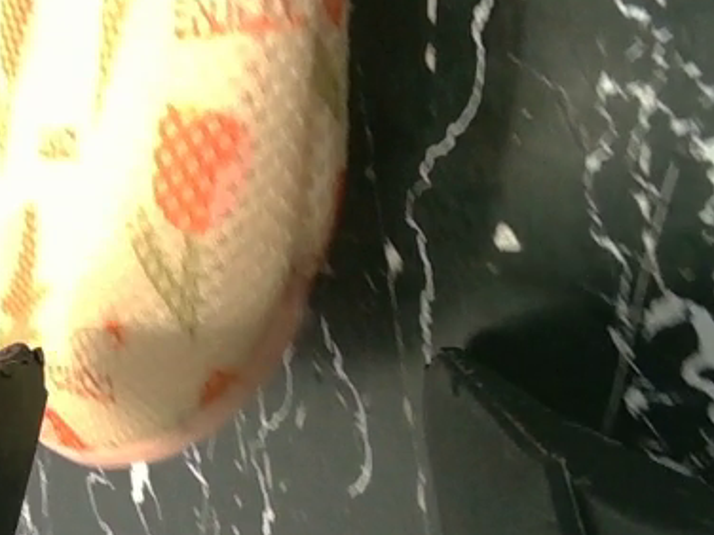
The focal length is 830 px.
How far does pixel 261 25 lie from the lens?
0.393 ft

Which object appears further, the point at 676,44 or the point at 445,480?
the point at 445,480

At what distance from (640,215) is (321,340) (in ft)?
0.26

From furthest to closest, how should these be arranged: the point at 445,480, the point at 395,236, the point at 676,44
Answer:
the point at 395,236
the point at 445,480
the point at 676,44

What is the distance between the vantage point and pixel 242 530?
0.22 meters

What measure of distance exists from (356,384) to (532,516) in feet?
0.28

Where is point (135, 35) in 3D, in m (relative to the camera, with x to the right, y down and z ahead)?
(-0.036, -0.038, 0.131)

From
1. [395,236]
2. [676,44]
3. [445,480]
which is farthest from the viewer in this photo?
[395,236]

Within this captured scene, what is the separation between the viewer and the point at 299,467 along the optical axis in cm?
19.7

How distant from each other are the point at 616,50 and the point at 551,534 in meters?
0.07

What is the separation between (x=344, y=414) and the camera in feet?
0.59

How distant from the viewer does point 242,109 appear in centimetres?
12.4

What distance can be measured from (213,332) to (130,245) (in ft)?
0.07

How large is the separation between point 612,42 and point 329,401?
0.319ft

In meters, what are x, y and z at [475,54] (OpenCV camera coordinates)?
(0.019, -0.035, 0.137)

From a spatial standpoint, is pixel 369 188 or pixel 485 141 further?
pixel 369 188

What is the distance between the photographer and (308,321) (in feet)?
0.60

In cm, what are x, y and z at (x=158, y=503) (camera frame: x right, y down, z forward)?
(-6.3, 7.5, 25.6)

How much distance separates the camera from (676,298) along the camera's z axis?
12.2cm

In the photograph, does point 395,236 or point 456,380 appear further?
point 395,236

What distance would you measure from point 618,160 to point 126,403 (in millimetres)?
95

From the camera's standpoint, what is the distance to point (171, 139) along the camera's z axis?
0.425 ft

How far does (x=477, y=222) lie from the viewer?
144mm
